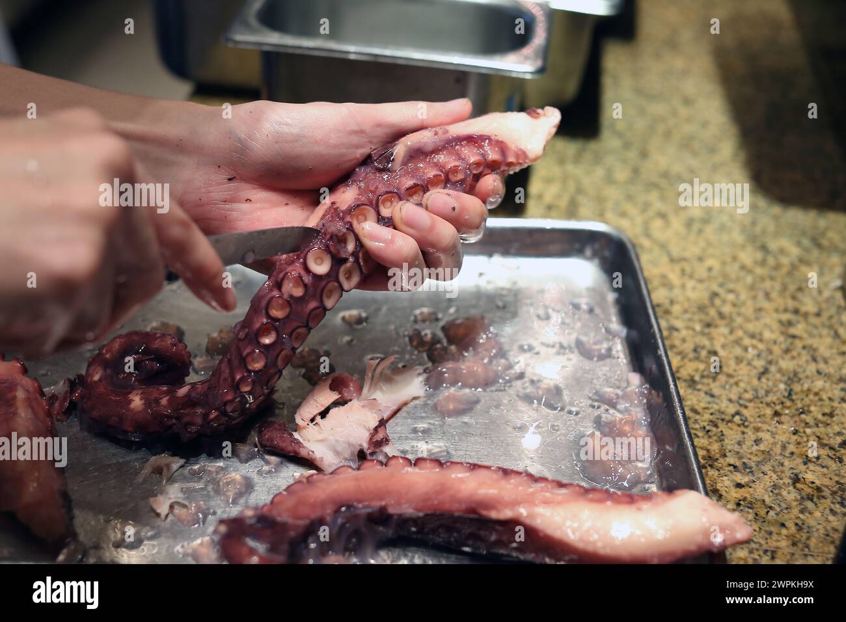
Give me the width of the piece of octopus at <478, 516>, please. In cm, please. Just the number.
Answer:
4.0
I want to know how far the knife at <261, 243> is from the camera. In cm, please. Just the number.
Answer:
50.1
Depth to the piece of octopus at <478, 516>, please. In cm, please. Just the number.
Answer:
47.9
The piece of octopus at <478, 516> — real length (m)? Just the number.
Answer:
0.249
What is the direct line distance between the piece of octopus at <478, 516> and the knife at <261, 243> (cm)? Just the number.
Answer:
17.0
